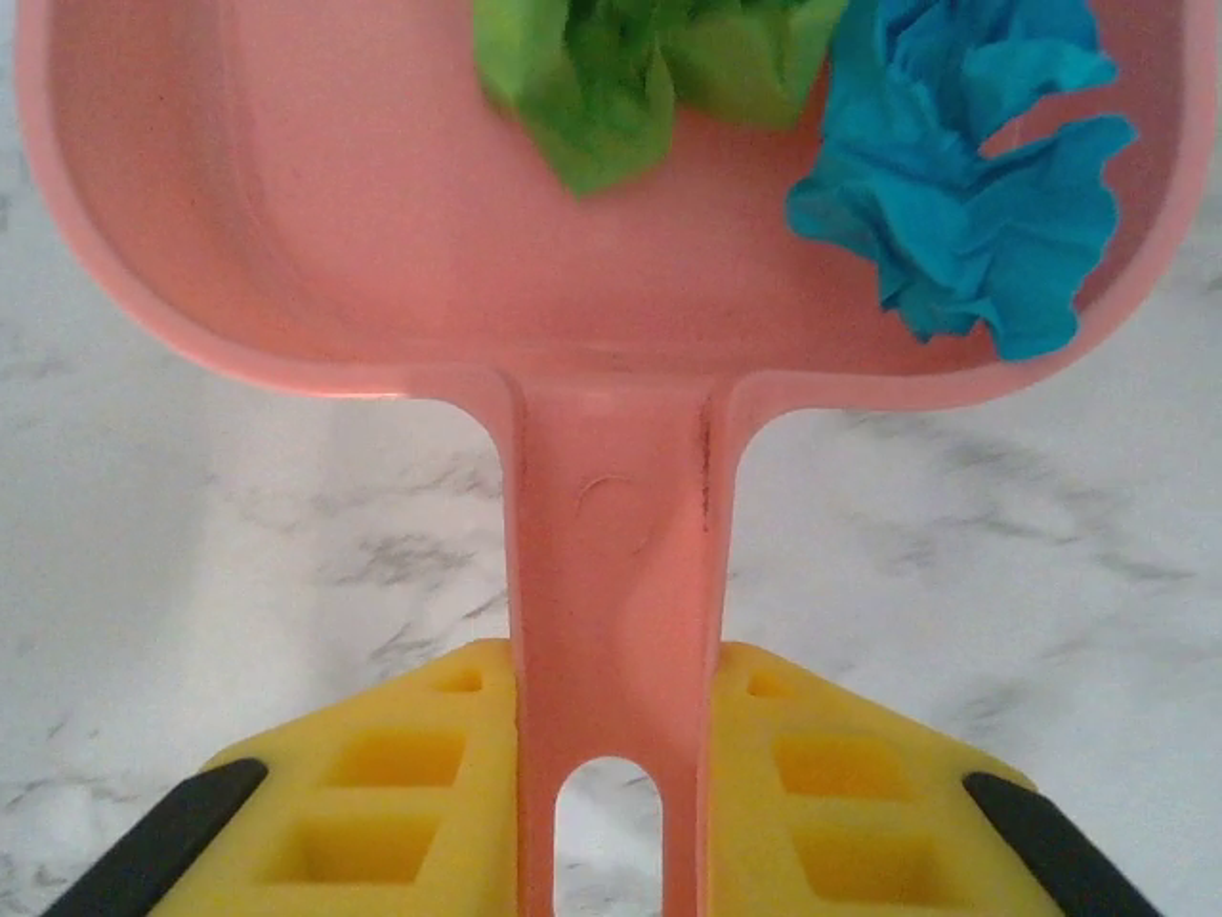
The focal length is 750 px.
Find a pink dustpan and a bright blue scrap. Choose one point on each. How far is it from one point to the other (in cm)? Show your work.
Pink dustpan: at (287, 230), depth: about 11.6 cm
Bright blue scrap: at (965, 191), depth: about 9.1 cm
Gap across the image: about 9.4 cm
Depth gap = 11.6 - 9.1 = 2.5 cm
Straight-line distance = sqrt(gap across the image^2 + depth gap^2) = sqrt(9.4^2 + 2.5^2) = 9.7 cm
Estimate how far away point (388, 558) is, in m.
0.21
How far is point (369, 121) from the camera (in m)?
0.12
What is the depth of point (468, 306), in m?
0.12
